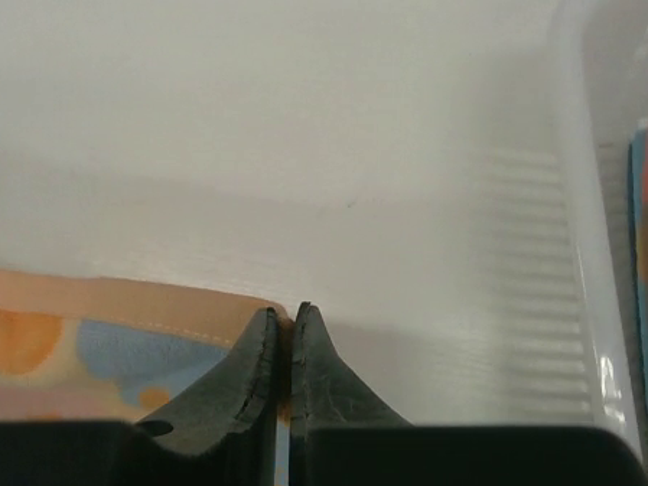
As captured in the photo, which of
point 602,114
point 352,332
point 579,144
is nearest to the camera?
point 579,144

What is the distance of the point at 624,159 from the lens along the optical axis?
0.294 meters

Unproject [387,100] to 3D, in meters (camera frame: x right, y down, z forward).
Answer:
(0.038, -0.086, 0.343)

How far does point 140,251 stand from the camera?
346 mm

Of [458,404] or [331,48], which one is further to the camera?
[331,48]

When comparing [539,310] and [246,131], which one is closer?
[539,310]

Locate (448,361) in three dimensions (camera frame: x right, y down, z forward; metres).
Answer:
(0.068, 0.064, 0.312)

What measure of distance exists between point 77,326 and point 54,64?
270 millimetres

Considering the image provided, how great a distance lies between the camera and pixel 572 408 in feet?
0.983

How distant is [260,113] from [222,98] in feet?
0.088

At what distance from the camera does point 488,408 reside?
305 millimetres

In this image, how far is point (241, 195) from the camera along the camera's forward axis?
34.4cm

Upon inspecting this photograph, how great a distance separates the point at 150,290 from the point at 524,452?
0.154 m

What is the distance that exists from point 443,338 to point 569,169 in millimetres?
128

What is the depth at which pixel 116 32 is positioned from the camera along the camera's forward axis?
375 millimetres

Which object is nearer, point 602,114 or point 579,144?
point 579,144

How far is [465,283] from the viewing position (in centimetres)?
31.9

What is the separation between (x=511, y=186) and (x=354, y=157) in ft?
0.299

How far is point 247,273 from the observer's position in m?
0.335

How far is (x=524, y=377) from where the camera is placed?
1.002 ft

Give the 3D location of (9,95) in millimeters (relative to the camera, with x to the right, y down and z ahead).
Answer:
(-212, -99, 377)

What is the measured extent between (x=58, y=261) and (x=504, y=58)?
0.980ft

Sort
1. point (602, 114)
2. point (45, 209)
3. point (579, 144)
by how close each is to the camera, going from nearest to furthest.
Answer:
point (579, 144), point (602, 114), point (45, 209)
